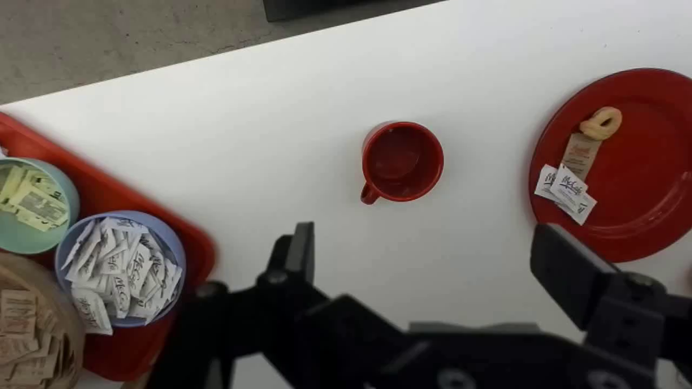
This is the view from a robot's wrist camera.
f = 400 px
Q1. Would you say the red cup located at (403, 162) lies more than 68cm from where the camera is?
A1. No.

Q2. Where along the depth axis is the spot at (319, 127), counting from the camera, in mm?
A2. About 515mm.

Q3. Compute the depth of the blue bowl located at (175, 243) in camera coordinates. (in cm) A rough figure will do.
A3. About 49cm.

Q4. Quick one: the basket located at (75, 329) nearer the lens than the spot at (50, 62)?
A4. Yes.

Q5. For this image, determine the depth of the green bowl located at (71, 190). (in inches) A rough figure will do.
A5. About 19in.

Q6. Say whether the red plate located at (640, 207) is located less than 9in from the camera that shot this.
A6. No.

